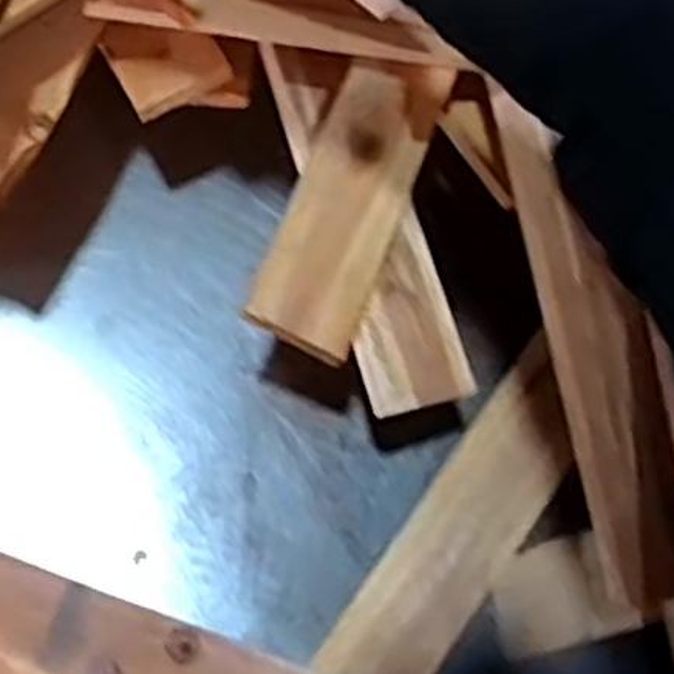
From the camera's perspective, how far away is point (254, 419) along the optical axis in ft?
2.13

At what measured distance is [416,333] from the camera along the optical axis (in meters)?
0.56

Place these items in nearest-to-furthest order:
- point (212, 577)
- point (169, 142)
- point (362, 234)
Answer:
1. point (362, 234)
2. point (212, 577)
3. point (169, 142)

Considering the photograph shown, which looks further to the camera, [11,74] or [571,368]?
[571,368]

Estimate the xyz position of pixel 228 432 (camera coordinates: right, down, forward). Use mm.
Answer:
(-70, 60, 645)

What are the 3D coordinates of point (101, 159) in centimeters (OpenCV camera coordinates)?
(-16.4, -12.3, 67.2)

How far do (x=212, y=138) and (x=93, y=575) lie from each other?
0.30 metres

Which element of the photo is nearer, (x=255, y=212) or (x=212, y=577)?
(x=212, y=577)

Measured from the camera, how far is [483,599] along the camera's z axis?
0.62m

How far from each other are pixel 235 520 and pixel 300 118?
0.25 m

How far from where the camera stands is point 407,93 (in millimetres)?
571

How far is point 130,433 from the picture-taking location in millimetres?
637

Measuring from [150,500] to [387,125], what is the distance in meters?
0.27

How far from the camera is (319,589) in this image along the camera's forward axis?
0.63 metres

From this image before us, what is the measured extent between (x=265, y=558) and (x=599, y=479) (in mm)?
204

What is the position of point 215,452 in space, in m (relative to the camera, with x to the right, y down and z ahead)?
(-0.078, 0.072, 0.641)

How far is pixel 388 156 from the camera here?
56.2 centimetres

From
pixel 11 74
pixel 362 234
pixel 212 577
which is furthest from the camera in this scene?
pixel 212 577

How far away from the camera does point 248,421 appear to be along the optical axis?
2.123 feet

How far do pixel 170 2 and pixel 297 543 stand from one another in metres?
0.34

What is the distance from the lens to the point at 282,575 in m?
0.63

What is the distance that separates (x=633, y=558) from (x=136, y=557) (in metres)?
0.28

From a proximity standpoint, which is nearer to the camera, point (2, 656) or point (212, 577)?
point (2, 656)
